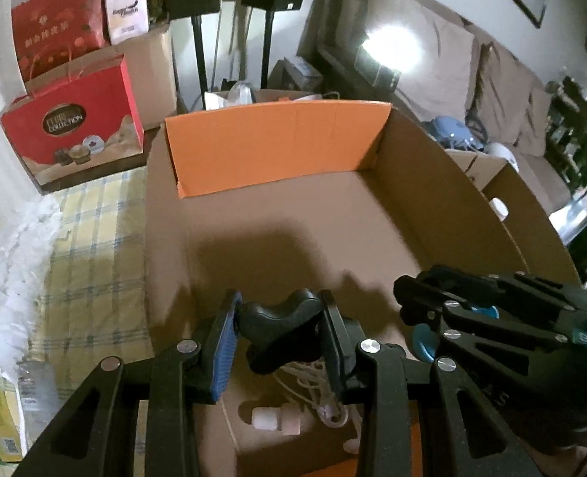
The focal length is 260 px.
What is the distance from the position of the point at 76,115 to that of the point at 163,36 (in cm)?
25.6

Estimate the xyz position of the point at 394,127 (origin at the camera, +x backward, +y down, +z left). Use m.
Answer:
(-0.257, -0.123, -0.114)

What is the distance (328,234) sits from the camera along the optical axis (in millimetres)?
251

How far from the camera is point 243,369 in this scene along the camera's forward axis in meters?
0.174

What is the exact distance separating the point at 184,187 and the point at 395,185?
233mm

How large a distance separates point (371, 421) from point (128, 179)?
31.2 cm

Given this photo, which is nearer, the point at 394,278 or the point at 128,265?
the point at 128,265

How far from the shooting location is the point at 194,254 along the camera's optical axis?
21.8 cm

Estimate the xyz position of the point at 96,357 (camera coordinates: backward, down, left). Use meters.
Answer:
(-0.153, 0.101, 0.160)

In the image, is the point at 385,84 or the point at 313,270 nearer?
the point at 313,270

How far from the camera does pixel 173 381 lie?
0.195ft

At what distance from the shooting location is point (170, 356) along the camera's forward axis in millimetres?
70

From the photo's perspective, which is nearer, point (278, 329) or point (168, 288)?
point (278, 329)

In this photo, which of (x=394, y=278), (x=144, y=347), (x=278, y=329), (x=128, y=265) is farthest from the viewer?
(x=394, y=278)

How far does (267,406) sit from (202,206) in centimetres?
19.0

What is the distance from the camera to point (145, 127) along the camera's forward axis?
55.2 cm

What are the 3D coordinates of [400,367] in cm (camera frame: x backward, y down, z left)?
(-6.8, 4.0, -3.3)

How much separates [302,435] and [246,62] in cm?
109.3

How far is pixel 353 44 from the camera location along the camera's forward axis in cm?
66.9

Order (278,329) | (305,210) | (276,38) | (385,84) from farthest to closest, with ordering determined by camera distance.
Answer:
(276,38), (385,84), (305,210), (278,329)

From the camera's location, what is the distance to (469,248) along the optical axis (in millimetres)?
207

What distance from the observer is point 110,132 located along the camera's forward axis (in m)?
0.435

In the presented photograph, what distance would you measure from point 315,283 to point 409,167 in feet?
0.537
